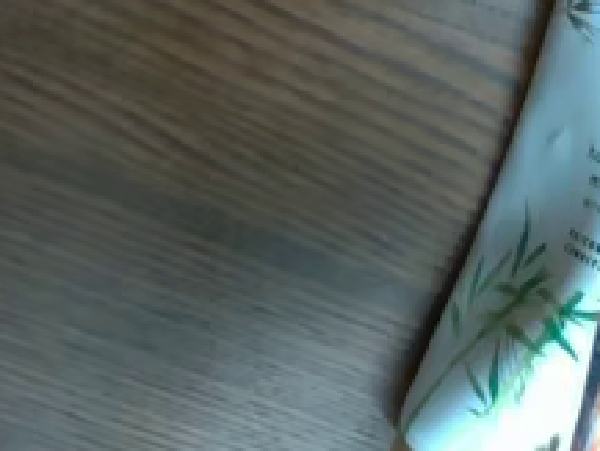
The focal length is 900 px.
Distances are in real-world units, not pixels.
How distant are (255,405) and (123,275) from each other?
5.5cm

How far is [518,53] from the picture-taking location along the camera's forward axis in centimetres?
24.2

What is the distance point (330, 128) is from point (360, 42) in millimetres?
25

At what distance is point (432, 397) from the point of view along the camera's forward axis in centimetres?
23.3

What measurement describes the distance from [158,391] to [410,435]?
0.08m

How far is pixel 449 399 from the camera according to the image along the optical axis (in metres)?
0.23

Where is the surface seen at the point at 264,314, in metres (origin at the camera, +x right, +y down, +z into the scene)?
(-0.009, 0.026, 0.272)

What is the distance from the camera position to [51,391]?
285mm

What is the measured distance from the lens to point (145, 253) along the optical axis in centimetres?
26.9

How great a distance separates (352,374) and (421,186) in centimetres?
6.3

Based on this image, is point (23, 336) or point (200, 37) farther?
point (23, 336)

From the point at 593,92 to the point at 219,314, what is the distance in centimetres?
12.7

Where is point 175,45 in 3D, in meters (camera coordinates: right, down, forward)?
(-0.031, -0.048, 0.251)

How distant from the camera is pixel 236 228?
265mm

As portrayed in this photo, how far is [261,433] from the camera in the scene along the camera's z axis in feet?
0.93

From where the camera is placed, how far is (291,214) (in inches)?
10.32

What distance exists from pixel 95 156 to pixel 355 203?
0.07 metres

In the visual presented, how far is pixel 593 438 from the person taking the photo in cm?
24.4

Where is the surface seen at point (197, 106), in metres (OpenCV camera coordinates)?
(-0.026, -0.032, 0.255)
